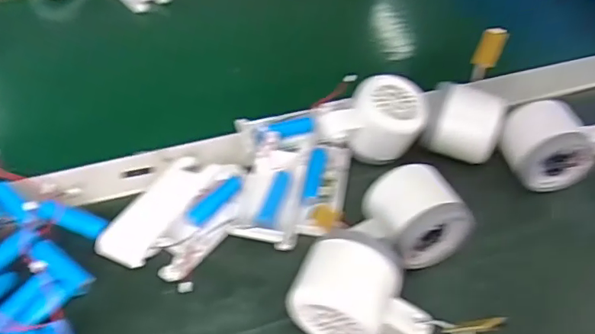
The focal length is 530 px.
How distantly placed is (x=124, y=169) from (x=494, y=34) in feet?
1.101

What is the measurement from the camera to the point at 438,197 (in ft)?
1.194

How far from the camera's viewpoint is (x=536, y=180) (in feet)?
1.397

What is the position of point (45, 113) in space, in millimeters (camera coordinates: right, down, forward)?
(-382, -81, 806)

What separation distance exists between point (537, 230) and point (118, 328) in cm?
31.4

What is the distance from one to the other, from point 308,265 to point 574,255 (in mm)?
207

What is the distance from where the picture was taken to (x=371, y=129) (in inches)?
16.74

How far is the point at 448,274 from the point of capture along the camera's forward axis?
0.390 meters

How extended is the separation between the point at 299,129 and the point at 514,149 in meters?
0.175

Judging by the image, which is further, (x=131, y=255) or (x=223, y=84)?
(x=223, y=84)

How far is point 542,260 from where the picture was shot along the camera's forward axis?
1.293 feet

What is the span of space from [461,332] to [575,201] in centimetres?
19.9

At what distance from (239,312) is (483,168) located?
0.773 feet

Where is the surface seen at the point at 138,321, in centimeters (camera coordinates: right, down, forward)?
(-10.5, 10.2, 35.0)

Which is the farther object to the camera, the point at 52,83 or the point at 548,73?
the point at 52,83

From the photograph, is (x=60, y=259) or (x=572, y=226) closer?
(x=60, y=259)

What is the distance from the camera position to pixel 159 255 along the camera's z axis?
0.380 meters

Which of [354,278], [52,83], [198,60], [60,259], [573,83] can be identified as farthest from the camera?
[198,60]

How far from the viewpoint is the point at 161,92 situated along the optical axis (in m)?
0.909

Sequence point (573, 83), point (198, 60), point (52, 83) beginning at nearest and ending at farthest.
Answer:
1. point (573, 83)
2. point (52, 83)
3. point (198, 60)

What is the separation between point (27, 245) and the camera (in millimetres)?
366

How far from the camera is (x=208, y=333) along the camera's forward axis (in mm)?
350

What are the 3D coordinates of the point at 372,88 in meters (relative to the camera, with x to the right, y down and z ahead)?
(0.061, -0.064, 0.429)
